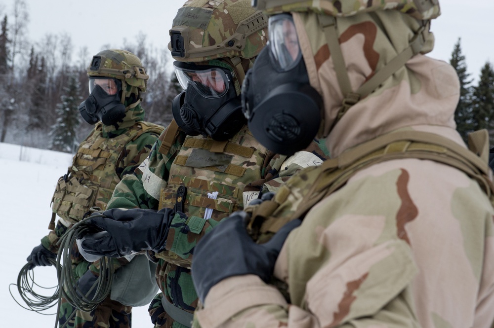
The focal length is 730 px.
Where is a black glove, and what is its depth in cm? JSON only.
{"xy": [235, 253], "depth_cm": 114.3}
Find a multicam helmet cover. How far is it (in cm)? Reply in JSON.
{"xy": [119, 67], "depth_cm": 279.9}
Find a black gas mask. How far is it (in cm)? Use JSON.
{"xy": [281, 92], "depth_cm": 122.6}
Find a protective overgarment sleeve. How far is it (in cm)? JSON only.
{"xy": [146, 178], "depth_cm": 185.9}
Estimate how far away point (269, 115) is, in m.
1.25
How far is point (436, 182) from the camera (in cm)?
108.3
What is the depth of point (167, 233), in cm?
167.6
